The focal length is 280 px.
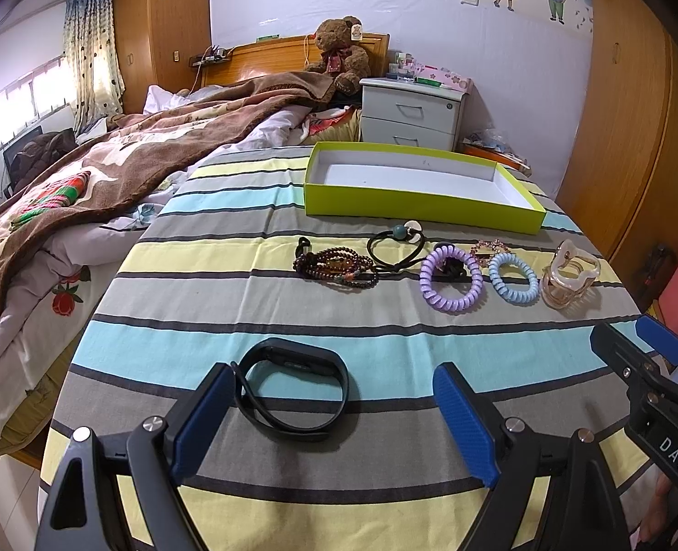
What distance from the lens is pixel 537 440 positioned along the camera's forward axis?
5.8cm

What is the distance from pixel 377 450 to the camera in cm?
12.2

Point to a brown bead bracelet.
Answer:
(335, 267)

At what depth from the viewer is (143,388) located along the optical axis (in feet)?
0.448

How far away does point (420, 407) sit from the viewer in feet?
0.461

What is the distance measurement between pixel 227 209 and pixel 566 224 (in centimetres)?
45.5

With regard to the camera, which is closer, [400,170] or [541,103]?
[400,170]

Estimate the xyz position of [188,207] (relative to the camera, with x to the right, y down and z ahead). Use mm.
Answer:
(-178, -82, 293)

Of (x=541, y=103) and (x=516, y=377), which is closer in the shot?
(x=516, y=377)

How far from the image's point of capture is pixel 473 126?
3.901 feet

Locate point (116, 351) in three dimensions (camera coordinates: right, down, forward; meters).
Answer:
(-0.163, 0.053, 0.153)

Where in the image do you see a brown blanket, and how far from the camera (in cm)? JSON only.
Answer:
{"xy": [108, 166], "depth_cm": 63.0}

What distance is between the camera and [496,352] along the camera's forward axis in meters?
0.166

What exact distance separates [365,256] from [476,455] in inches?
7.07

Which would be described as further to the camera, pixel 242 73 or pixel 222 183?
pixel 242 73

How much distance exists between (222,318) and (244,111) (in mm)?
961

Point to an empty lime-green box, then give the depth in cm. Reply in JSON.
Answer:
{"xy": [419, 205], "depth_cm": 26.1}

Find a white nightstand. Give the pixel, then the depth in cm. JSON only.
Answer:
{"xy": [412, 111], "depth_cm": 92.1}

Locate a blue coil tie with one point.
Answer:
[514,285]

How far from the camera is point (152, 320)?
17.6 centimetres

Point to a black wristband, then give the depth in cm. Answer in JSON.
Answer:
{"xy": [293, 397], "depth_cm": 14.4}

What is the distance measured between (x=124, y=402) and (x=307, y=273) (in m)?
0.164

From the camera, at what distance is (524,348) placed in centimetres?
16.7
